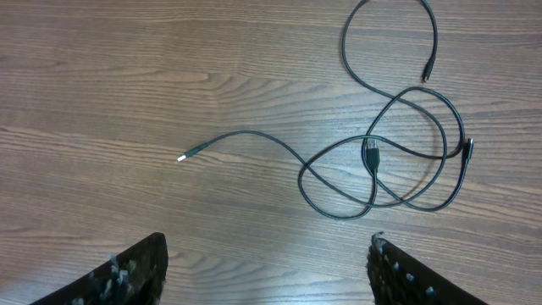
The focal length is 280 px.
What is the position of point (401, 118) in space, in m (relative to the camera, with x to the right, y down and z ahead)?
(0.192, -0.051, 0.405)

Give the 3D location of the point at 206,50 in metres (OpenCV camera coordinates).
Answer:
(-0.106, -0.165, 0.442)

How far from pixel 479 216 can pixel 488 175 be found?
0.06 metres

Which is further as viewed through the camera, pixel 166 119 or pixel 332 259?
pixel 166 119

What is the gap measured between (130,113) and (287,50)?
0.899ft

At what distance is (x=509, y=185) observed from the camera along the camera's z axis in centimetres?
38.6

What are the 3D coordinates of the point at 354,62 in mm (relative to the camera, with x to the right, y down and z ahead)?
(125, -137, 416)

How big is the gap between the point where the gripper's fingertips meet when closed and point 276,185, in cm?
32.5

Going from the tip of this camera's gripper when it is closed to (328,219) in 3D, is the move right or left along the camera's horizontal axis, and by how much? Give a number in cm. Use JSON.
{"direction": "right", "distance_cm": 8.5}

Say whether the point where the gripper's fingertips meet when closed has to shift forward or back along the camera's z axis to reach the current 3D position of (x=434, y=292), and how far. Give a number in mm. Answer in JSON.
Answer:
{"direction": "back", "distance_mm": 35}

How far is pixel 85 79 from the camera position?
46.2 centimetres

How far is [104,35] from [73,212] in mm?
302

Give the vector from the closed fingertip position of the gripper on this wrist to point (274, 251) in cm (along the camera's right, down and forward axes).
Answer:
(0.5, 11.5, 32.1)

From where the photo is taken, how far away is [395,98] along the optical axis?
1.329ft

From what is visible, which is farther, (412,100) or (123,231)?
(123,231)

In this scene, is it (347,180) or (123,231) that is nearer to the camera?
(347,180)

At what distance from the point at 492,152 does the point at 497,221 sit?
0.10 m

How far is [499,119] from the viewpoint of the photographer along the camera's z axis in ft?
1.28

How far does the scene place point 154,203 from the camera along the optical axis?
439 mm

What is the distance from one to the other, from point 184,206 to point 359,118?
0.30 meters

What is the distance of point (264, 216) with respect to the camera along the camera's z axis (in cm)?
42.0

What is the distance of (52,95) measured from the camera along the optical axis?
0.47m

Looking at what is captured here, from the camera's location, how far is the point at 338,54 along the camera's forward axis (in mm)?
420

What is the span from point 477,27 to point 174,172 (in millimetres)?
507

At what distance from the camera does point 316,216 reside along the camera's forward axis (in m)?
0.41
